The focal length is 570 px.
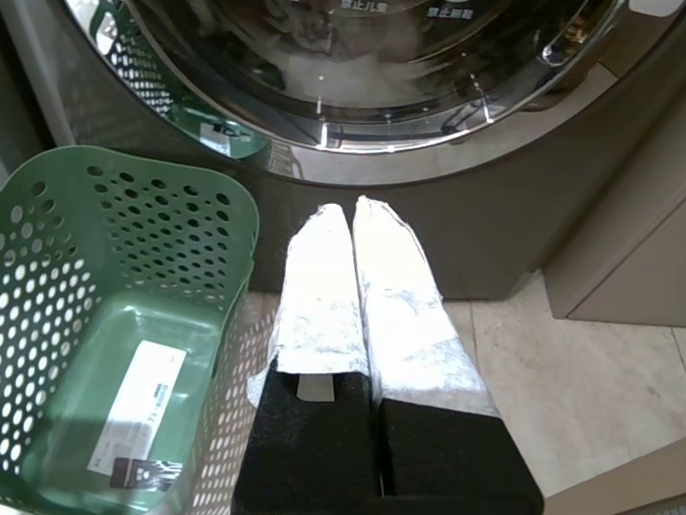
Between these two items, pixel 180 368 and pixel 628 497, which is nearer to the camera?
pixel 628 497

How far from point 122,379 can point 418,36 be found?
0.586 m

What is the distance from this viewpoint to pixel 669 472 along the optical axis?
0.494 m

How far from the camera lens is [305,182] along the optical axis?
0.632 m

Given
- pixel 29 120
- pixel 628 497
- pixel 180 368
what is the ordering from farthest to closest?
pixel 180 368, pixel 29 120, pixel 628 497

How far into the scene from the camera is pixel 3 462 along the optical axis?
25.35 inches

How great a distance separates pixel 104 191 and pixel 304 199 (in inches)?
9.43

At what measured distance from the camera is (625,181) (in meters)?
0.711

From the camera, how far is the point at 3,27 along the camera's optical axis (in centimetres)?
54.5

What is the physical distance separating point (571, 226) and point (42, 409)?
0.718 metres

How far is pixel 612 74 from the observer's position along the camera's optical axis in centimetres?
52.5

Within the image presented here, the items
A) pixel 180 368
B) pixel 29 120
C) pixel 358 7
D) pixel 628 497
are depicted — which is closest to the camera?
pixel 358 7

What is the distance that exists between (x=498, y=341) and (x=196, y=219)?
49.1 cm

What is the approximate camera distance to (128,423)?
746 mm

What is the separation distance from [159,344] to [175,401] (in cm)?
9.0

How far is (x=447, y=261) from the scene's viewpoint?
80.4cm

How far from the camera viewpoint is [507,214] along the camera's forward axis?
27.99 inches

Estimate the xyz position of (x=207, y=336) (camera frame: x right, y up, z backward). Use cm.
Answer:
(-19.7, -11.3, -82.0)

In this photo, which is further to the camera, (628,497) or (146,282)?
(146,282)

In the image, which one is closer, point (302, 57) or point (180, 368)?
point (302, 57)

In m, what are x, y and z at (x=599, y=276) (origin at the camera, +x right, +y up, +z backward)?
(0.348, -0.024, -0.808)

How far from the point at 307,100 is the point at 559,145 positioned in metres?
0.269

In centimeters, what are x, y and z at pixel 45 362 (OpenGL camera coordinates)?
(-38.1, -13.4, -70.9)
